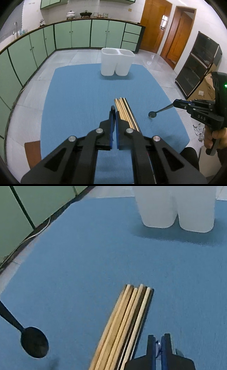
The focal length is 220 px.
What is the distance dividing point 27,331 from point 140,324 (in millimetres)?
147

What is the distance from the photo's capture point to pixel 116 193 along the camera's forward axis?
171.6 centimetres

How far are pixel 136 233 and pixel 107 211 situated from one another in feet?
0.437

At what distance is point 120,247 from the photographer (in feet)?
1.325

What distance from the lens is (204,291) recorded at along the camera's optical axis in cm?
28.7

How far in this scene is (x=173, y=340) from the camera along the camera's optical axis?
25.7 cm

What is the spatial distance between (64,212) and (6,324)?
348 mm

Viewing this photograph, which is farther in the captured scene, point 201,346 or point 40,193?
point 40,193

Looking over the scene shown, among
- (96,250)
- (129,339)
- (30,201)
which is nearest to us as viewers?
(129,339)

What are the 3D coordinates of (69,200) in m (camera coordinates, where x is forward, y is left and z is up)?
(1.771, 0.402, 0.667)

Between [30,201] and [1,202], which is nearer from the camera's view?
[1,202]

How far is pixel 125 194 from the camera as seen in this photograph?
1659 millimetres

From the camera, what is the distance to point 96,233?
0.459 meters

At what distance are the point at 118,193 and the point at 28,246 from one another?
0.832 meters

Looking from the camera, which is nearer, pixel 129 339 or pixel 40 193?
pixel 129 339

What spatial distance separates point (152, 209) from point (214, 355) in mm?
273

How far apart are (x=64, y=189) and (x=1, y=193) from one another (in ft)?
1.868

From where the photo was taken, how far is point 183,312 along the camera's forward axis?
0.278 m

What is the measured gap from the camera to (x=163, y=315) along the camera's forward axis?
0.285 m

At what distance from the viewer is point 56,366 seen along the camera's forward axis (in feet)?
0.935

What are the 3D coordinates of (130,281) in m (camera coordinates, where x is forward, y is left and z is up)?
(0.343, -0.027, -0.005)

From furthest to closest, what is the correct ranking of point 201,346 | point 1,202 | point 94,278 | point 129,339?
point 1,202
point 94,278
point 129,339
point 201,346

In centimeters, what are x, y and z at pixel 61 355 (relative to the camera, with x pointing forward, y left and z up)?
(29.4, 7.9, -11.1)
